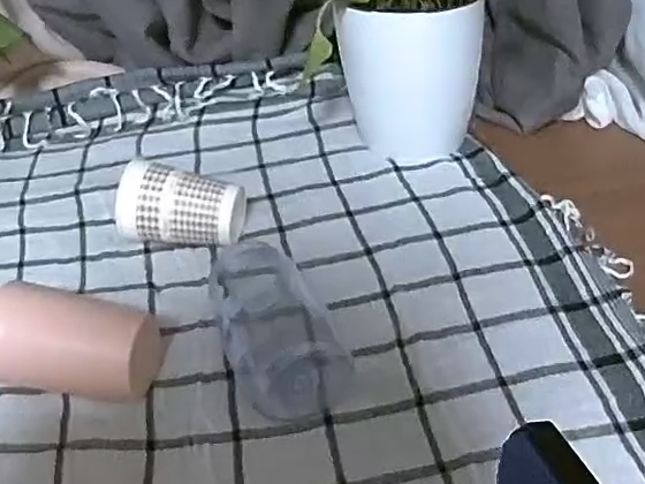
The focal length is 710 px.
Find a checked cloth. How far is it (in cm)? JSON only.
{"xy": [396, 481], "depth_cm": 38.5}
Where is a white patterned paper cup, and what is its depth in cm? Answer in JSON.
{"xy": [180, 201], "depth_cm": 56.6}
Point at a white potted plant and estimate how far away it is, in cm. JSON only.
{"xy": [410, 77], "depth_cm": 59.8}
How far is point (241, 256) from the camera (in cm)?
57.2
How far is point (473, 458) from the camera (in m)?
0.387
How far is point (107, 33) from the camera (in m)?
0.797
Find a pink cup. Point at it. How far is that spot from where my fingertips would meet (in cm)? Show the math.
Where the fingertips would meet: at (237, 430), depth ≈ 12.9 cm
Pink cup: at (70, 339), depth ≈ 44.5 cm
Forward = object depth - fingertip depth = 44.5 - 12.9 = 31.6 cm
Right of the fingertips ≈ -10.4 cm
Down from the fingertips ≈ 3.1 cm
Total distance = √(forward² + right² + down²) = √(31.6² + (-10.4)² + 3.1²) = 33.4 cm
